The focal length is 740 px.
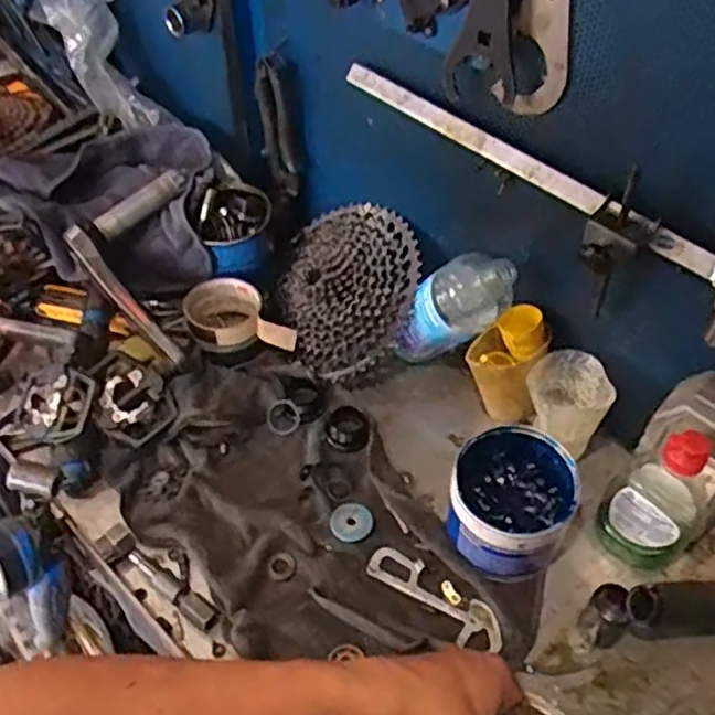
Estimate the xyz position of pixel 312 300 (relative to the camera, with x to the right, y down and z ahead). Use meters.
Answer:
(-0.045, -0.058, 0.750)

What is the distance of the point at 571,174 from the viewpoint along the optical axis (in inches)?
22.79

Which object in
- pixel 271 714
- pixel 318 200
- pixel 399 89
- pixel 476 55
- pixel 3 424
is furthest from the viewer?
pixel 318 200

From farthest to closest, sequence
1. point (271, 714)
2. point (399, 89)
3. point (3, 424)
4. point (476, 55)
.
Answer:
point (3, 424) > point (399, 89) > point (476, 55) > point (271, 714)

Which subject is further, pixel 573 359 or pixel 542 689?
pixel 573 359

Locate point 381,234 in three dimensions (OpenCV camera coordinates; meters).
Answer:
(0.025, -0.128, 0.767)

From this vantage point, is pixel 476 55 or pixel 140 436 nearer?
pixel 476 55

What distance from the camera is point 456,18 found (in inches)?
22.22

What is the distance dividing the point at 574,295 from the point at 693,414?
13.8 cm

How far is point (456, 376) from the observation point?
30.60 inches

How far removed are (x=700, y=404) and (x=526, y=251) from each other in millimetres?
199

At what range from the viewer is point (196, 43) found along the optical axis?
83.6 centimetres

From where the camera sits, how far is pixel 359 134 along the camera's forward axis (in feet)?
2.445

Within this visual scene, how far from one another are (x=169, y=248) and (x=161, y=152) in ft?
0.588

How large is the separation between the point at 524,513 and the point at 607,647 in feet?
0.402

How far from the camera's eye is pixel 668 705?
0.568 meters

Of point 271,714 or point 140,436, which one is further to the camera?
point 140,436

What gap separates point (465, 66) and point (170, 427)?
1.367 ft

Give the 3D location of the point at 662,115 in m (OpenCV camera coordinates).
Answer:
(0.218, -0.173, 0.529)

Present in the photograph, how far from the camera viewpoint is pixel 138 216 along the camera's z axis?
2.641ft

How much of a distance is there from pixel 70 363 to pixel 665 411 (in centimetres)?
53.4

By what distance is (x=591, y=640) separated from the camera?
60.1 cm

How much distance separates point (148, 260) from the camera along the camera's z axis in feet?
2.633
